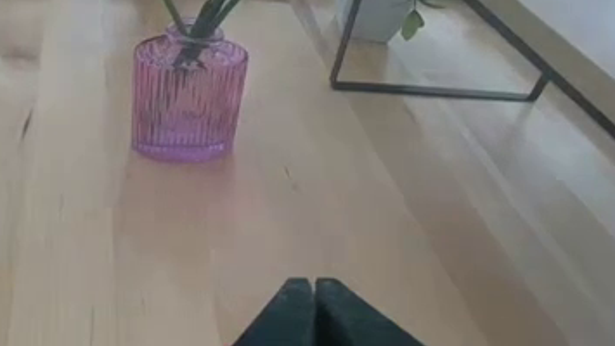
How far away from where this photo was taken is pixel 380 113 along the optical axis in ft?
1.502

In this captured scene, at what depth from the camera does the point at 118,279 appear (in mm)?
270

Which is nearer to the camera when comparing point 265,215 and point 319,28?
point 265,215

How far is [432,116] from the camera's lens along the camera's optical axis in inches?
18.66

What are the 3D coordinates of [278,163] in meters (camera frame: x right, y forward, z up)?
(-0.020, 0.376, 0.006)

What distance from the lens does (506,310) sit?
319 mm

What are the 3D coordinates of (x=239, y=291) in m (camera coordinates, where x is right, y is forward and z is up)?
(-0.035, 0.282, -0.061)

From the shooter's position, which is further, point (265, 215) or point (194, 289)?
point (265, 215)

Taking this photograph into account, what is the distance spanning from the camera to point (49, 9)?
0.471 meters

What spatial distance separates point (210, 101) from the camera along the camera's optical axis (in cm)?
31.9

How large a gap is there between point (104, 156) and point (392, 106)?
23.8 centimetres

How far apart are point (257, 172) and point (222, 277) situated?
9.5cm

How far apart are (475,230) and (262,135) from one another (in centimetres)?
15.6

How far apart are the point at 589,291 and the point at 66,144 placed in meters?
0.332

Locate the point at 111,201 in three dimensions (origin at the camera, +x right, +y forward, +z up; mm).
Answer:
(-111, 311, -16)

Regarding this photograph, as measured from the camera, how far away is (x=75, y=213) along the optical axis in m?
0.297

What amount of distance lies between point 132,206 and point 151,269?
0.158 feet

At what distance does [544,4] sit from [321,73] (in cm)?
23.5

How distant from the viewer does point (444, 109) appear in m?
0.486

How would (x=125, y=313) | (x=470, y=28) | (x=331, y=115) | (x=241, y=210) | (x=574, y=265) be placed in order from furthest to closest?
(x=470, y=28), (x=331, y=115), (x=574, y=265), (x=241, y=210), (x=125, y=313)

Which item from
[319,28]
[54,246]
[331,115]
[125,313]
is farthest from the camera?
[319,28]

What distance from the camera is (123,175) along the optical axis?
330 mm

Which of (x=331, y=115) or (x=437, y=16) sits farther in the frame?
(x=437, y=16)
